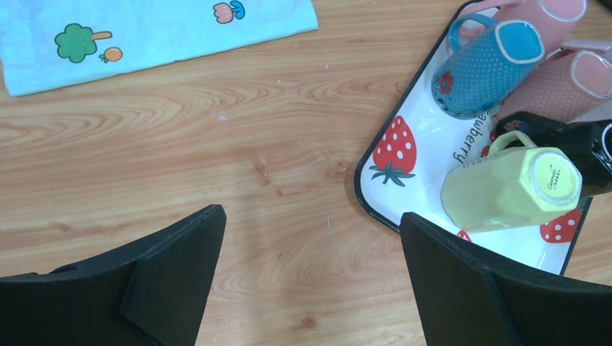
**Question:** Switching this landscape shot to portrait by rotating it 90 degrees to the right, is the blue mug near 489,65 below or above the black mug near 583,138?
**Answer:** Above.

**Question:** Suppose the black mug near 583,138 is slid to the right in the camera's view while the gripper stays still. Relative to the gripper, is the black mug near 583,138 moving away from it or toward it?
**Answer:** Away from it.

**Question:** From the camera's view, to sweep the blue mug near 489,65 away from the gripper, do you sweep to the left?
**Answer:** No.

